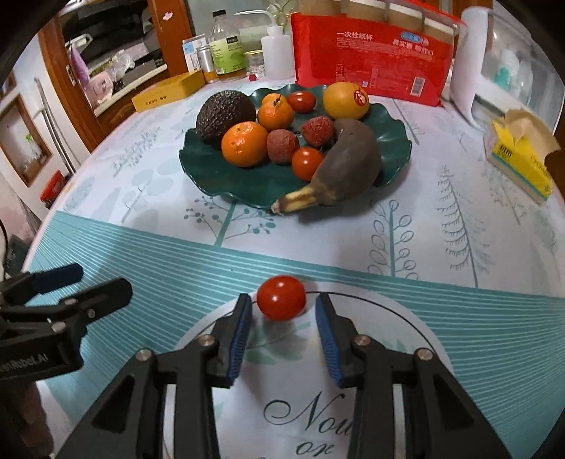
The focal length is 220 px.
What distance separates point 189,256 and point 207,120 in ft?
0.443

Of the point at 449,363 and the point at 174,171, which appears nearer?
the point at 449,363

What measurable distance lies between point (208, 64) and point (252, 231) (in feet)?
1.665

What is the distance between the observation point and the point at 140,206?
0.193m

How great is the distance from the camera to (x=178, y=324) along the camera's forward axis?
128 millimetres

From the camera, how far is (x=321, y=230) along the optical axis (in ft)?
0.513

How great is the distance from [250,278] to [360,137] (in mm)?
125

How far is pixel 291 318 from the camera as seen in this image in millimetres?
116

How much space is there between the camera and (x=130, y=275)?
15.1cm

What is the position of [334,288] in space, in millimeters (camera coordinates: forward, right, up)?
(133, 32, -29)

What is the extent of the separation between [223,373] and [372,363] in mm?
53

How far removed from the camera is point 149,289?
14.3 centimetres

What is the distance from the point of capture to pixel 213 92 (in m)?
0.360

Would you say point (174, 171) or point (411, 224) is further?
point (174, 171)

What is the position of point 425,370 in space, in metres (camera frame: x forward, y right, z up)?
(0.055, 0.051, -0.046)

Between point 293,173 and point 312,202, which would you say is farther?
point 293,173

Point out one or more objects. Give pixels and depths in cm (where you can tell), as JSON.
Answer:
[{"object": "white appliance", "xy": [509, 71]}, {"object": "yellow tin", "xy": [170, 92], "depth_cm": 35.5}, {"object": "red paper-cup pack", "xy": [371, 53]}, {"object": "dark green wavy plate", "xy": [212, 184], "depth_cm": 16.5}, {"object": "avocado", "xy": [224, 115], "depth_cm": 18.1}, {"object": "loose red tomato", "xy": [281, 298], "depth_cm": 11.1}]

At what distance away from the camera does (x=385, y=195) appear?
169 mm
